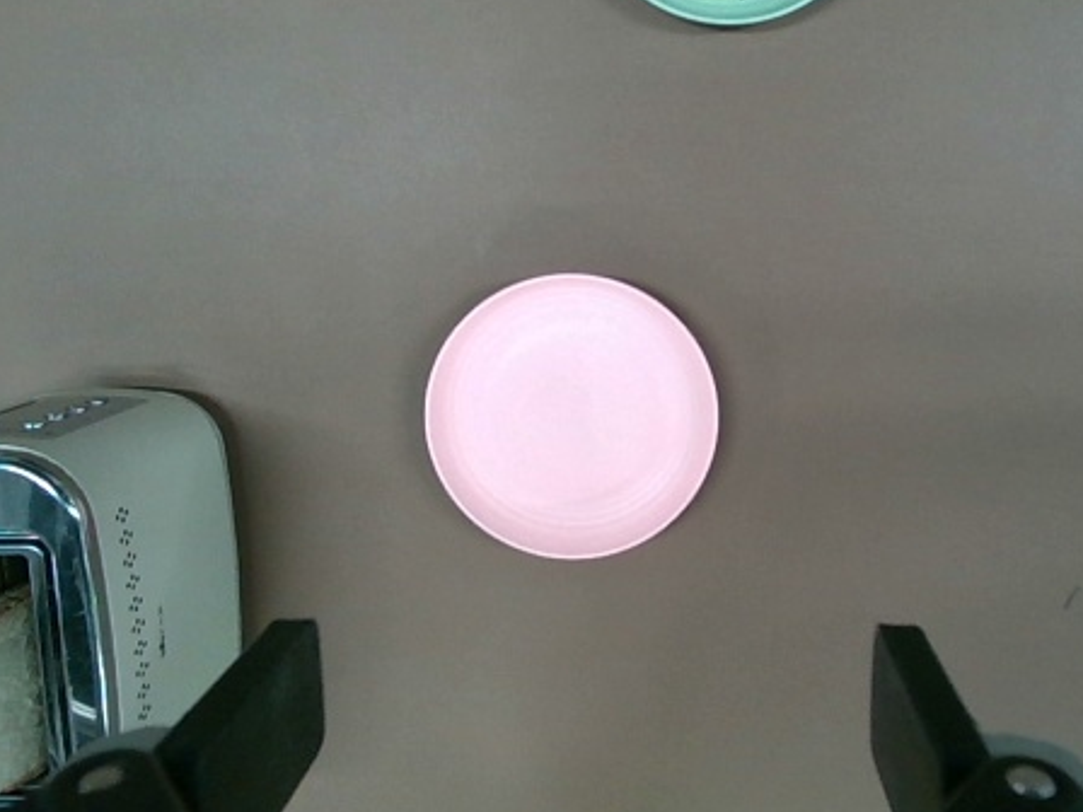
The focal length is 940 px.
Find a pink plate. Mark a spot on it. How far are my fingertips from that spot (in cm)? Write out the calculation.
Where the fingertips would meet: pixel (596, 681), depth ≈ 16.4 cm
Pink plate: pixel (569, 390), depth ≈ 65.4 cm
Ahead = object depth − fingertip depth = 65.4 − 16.4 = 49.0 cm
Right of the fingertips ≈ -5.0 cm
Down from the fingertips ≈ -1.8 cm
Distance = √(ahead² + right² + down²) = √(49.0² + (-5.0)² + (-1.8)²) = 49.3 cm
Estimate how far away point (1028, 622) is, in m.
0.681
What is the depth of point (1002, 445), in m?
0.663
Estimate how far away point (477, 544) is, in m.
0.671
